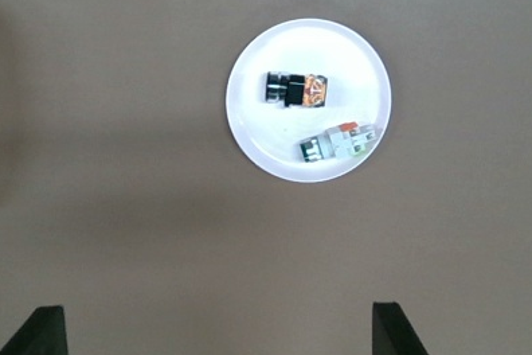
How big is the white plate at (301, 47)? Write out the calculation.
Actual size ≈ 18.7 cm
Edges: (226, 100), (391, 100)
Size in pixels = 391 - 226 = 165 px
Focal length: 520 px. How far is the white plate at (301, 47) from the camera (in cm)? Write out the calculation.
Distance = focal length × actual size / size in pixels = 520 × 18.7 / 165 = 58.9 cm
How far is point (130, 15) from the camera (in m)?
0.599
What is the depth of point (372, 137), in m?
0.583
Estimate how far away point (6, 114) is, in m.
0.625
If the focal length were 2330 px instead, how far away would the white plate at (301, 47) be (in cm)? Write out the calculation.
Distance = focal length × actual size / size in pixels = 2330 × 18.7 / 165 = 264.1 cm
